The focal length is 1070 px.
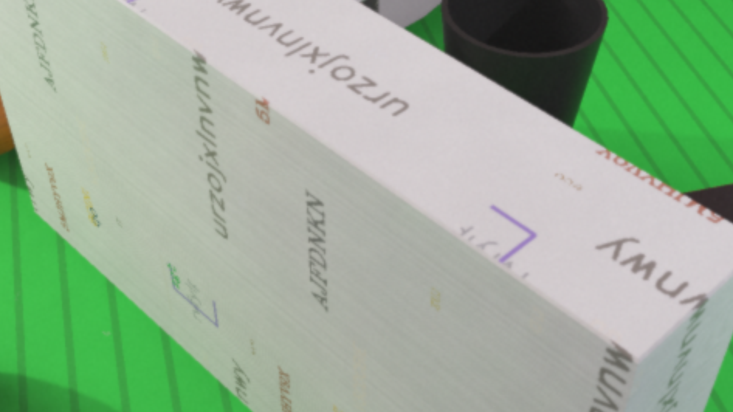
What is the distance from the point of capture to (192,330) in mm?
453

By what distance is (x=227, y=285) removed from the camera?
0.402m

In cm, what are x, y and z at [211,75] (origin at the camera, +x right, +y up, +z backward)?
(-4.7, 4.0, -33.0)

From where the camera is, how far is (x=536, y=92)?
0.480 meters

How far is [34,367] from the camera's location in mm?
465

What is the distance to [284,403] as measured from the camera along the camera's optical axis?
1.369 ft

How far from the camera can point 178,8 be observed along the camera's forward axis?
1.141 ft

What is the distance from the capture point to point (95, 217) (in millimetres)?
473

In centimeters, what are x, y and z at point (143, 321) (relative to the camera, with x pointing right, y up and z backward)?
(-9.9, -5.2, -48.4)

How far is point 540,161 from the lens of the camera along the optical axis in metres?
0.295

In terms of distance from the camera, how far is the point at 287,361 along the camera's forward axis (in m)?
0.395
